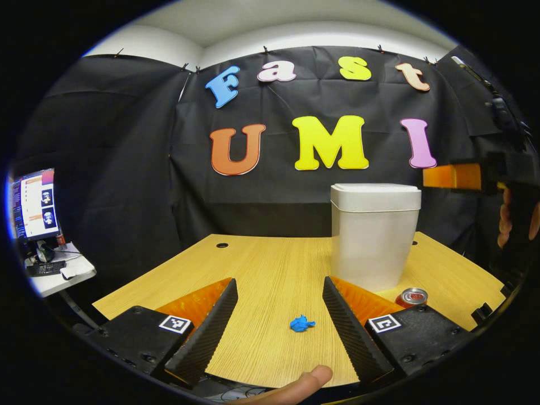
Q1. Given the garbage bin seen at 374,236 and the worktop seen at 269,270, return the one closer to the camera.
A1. the garbage bin

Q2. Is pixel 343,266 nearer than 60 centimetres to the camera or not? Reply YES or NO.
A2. YES

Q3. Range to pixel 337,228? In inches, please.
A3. about 14.5 inches

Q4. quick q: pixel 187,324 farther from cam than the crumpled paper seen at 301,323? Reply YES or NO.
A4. NO

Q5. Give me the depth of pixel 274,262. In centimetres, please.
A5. about 53.6 centimetres

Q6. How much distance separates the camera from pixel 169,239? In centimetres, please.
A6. about 83.5 centimetres

